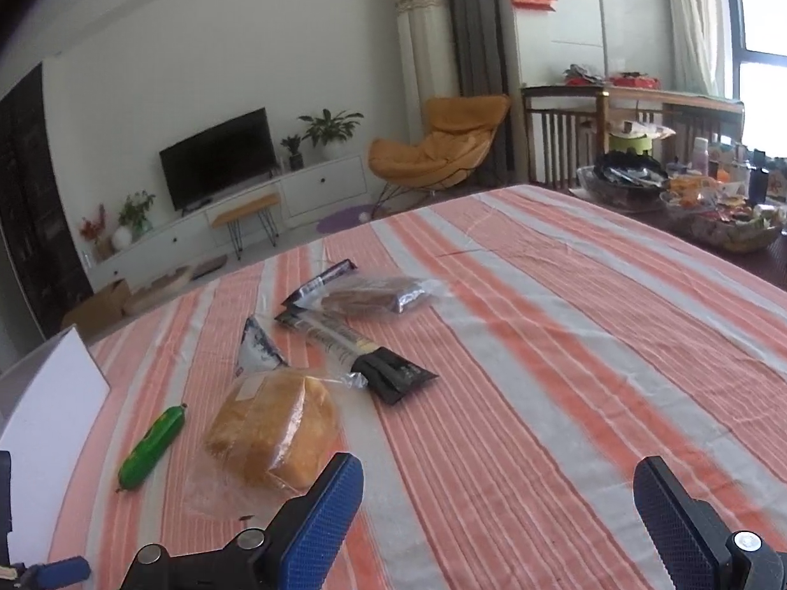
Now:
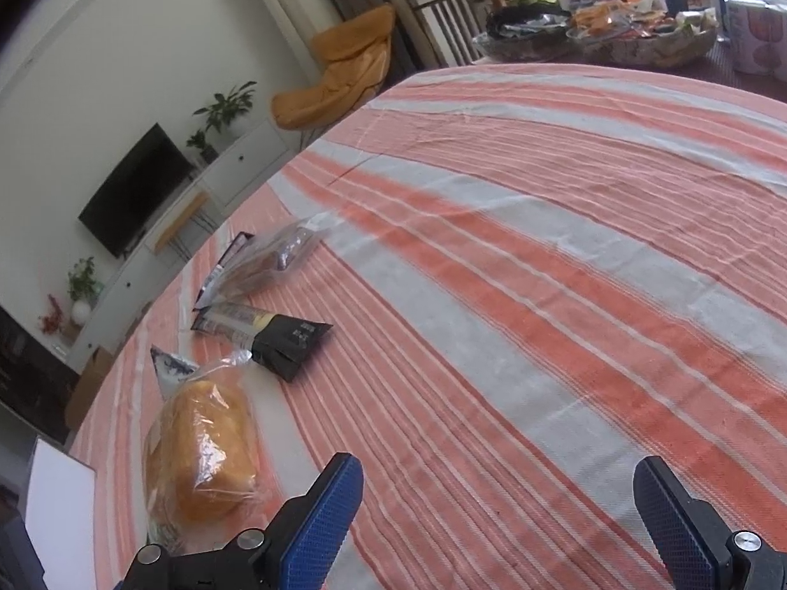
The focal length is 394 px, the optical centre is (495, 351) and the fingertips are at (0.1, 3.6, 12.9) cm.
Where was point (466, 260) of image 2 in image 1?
[558, 368]
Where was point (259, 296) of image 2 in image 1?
[358, 323]
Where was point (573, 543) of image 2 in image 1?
[603, 572]
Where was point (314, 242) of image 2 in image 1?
[423, 302]
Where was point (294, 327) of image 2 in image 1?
[401, 363]
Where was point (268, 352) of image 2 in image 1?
[371, 374]
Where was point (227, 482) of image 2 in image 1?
[295, 477]
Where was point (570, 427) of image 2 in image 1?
[615, 499]
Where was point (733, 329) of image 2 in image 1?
[733, 464]
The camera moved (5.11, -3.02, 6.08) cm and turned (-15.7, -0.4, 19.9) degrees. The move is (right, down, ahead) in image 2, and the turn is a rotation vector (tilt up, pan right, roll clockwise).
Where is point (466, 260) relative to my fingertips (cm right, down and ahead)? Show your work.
Same point in image 1: (558, 368)
Lens distortion: small
Without the rotation = (558, 368) rotated by (15.7, 0.4, -19.9) degrees = (546, 236)
Parallax in x = 546 - 466 = 80 px
Pixels from centre = 546 - 495 = 51 px
Depth = (focal length * move right - pixels from centre * move ahead) / parallax = (394 * 5.11 - 51 * 6.08) / 80 = (2013.34 - 310.08) / 80 = 1703.26 / 80 = 21.3 cm
Right of the camera = (x - centre x) * depth / focal length = (466 - 495) * 21.3 / 394 = -1.6 cm
Down from the camera = (y - centre y) * depth / focal length = (260 - 351) * 21.3 / 394 = -4.9 cm
From the fingertips = (right, down, depth) - fingertips = (-1.6, -4.9, 21.3) - (0.1, 3.6, 12.9) = (-1.7, -8.5, 8.4) cm
Between the fingers? no
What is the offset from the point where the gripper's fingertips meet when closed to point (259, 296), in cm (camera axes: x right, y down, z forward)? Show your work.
Same point in image 1: (358, 323)
Lens distortion: too large to triangulate
Estimated depth ~ 28.5 cm
Right of the camera ~ -19.7 cm
Down from the camera ~ -4.6 cm
From the fingertips = (right, down, depth) - fingertips = (-19.7, -4.6, 28.5) - (0.1, 3.6, 12.9) = (-19.8, -8.2, 15.6) cm
Between the fingers? no
